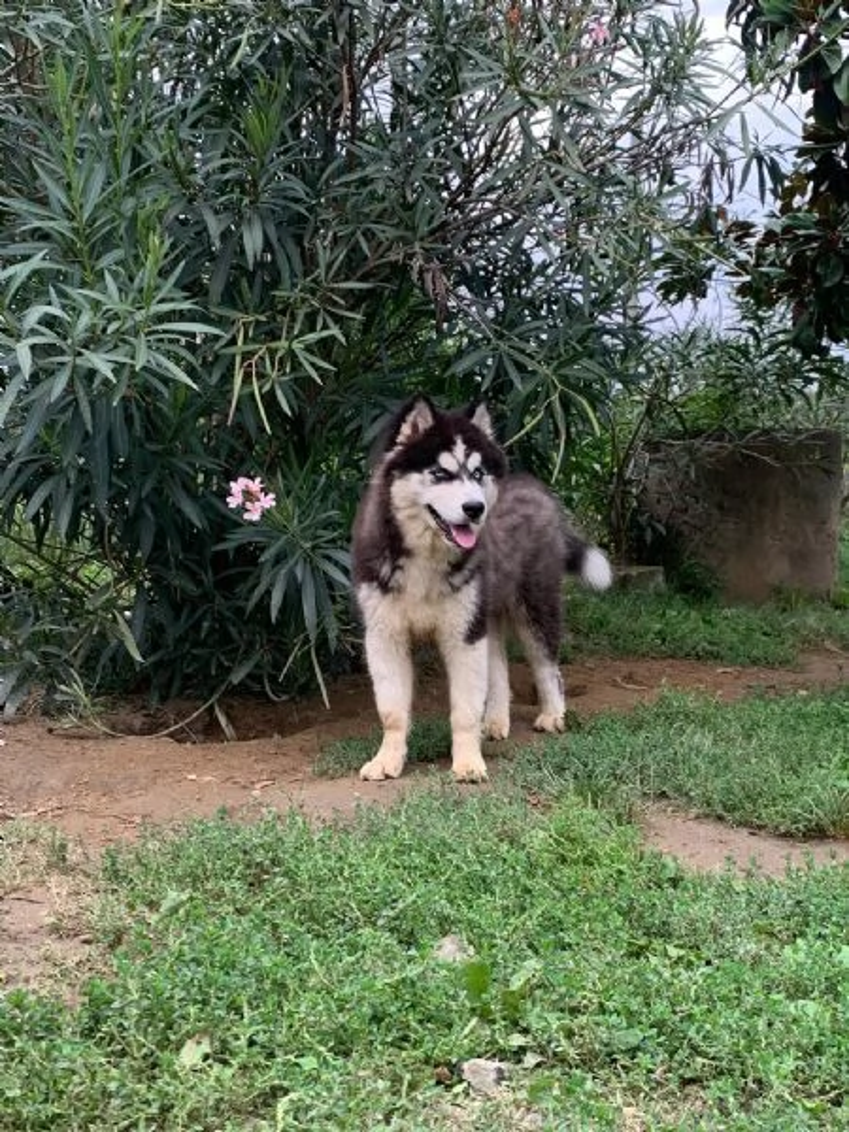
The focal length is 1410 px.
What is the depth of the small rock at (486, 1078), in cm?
309.6
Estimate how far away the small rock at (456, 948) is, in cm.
368.0
